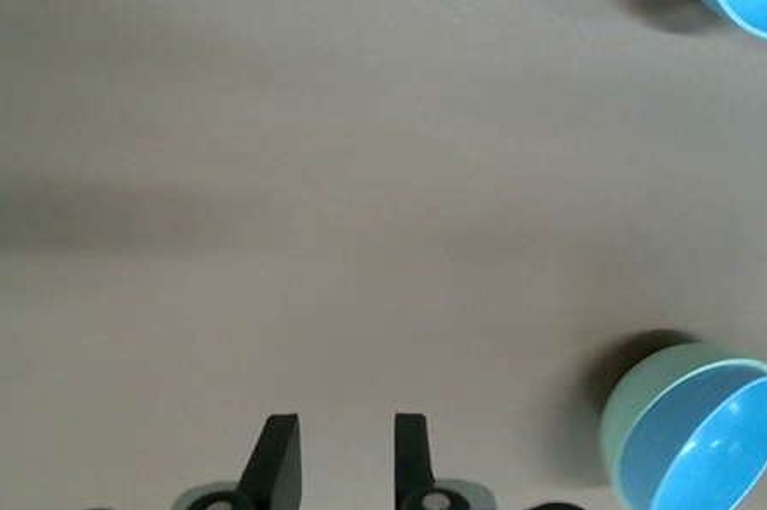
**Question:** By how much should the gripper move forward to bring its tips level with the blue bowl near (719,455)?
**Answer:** 11.6 in

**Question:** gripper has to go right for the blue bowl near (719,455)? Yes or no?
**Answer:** yes

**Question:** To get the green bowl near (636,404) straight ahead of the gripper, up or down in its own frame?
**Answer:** down

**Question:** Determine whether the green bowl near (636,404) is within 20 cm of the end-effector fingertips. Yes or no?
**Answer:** no

